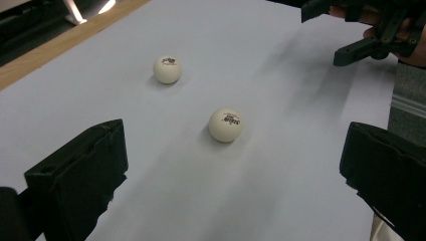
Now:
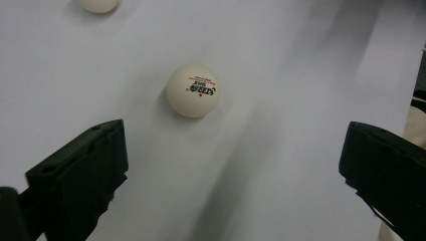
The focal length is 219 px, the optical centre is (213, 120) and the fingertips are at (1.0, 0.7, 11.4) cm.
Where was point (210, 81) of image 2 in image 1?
[236, 116]
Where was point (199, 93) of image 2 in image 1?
[230, 122]
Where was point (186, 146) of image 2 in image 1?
[219, 161]
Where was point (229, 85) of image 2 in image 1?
[249, 124]
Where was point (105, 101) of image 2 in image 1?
[167, 135]
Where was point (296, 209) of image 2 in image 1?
[303, 210]
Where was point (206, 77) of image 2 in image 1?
[234, 114]
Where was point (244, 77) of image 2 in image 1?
[259, 120]
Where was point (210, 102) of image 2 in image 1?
[236, 129]
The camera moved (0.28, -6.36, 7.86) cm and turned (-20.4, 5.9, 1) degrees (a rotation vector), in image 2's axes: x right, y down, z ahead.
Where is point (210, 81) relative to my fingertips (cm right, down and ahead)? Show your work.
Match in image 1: (236, 116)
Lens distortion: small
Corrected for the turn = (236, 116) rotated by (20.4, -5.9, -1) degrees = (213, 34)
Parallax in y = 34 - 81 = -47 px
Pixels from centre = 34 - 120 = -86 px
Depth = (focal length · move down - pixels from centre · move ahead) / parallax = (219 · (-6.36) - (-86) · 7.86) / (-47) = (-1392.84 - (-675.96)) / (-47) = -716.88 / (-47) = 15.3 cm
Right of the camera = (x - centre x) · depth / focal length = (210 - 213) · 15.3 / 219 = -0.2 cm
Down from the camera = (y - centre y) · depth / focal length = (81 - 120) · 15.3 / 219 = -2.7 cm
From the fingertips = (right, down, depth) - fingertips = (-0.2, -2.7, 15.3) - (1.0, 0.7, 11.4) = (-1.2, -3.4, 3.9) cm
Between the fingers? no
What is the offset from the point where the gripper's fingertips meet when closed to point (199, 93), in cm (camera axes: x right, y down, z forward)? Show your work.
Match in image 1: (230, 122)
Lens distortion: small
Corrected for the turn = (230, 122) rotated by (20.4, -5.9, -1) degrees = (207, 41)
Parallax in y = 41 - 93 = -52 px
Pixels from centre = 41 - 120 = -79 px
Depth = (focal length · move down - pixels from centre · move ahead) / parallax = (219 · (-6.36) - (-79) · 7.86) / (-52) = (-1392.84 - (-620.94)) / (-52) = -771.9 / (-52) = 14.8 cm
Right of the camera = (x - centre x) · depth / focal length = (199 - 213) · 14.8 / 219 = -0.9 cm
Down from the camera = (y - centre y) · depth / focal length = (93 - 120) · 14.8 / 219 = -1.8 cm
From the fingertips = (right, down, depth) - fingertips = (-0.9, -1.8, 14.8) - (1.0, 0.7, 11.4) = (-1.9, -2.5, 3.4) cm
Between the fingers? no
